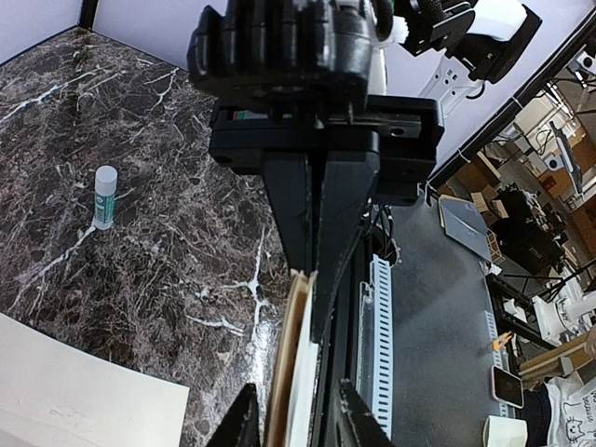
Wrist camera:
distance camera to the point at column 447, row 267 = 67 cm
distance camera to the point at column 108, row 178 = 29 cm
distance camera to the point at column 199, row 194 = 45 cm
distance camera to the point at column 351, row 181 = 12 cm
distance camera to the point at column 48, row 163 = 34 cm
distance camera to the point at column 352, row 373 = 39 cm
